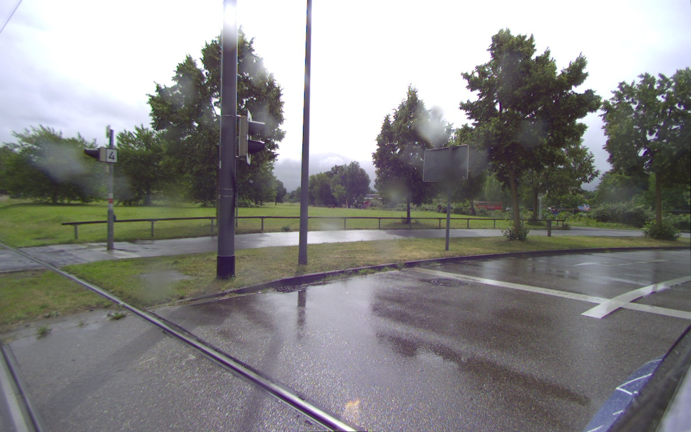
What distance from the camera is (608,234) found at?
2140 centimetres

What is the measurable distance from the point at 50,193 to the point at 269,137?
115 ft

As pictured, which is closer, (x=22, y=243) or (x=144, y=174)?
(x=22, y=243)

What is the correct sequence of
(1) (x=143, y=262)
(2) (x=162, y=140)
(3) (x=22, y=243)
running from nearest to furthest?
(1) (x=143, y=262)
(3) (x=22, y=243)
(2) (x=162, y=140)

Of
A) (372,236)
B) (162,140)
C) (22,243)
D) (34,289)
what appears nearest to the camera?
(34,289)

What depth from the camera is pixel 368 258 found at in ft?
30.6

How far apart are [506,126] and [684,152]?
10.1 metres

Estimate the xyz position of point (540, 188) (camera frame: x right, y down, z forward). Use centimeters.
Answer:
(1563, -180, 2792)

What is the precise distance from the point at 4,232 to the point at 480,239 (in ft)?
66.1

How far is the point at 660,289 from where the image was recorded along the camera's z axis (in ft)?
22.8

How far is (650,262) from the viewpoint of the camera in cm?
1047

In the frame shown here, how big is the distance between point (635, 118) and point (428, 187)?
10874mm

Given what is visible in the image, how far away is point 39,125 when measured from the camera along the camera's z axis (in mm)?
39789

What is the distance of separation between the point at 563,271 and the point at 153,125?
15842mm

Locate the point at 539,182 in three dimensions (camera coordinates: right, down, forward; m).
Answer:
(14.30, -2.06, 25.77)

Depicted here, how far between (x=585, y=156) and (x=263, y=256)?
24.9 meters

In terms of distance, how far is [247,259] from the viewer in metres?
9.16

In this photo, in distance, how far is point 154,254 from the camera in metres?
9.68

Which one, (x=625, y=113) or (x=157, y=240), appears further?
(x=625, y=113)

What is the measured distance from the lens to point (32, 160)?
126 ft

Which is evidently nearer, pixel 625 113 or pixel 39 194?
pixel 625 113

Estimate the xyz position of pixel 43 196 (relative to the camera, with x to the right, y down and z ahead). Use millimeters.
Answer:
(-32288, -1585, 38779)

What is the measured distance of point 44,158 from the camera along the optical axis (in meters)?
37.9
